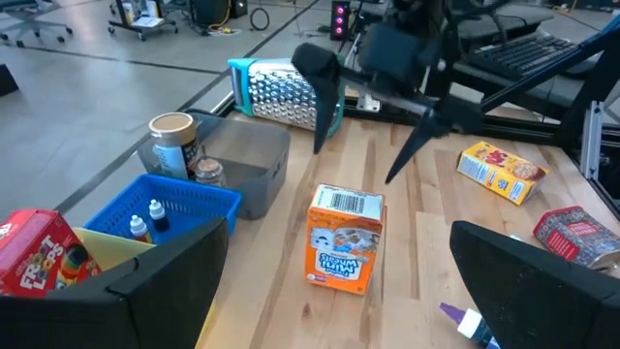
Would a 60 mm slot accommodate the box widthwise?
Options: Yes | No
No
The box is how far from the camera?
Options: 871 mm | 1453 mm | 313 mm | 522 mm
313 mm
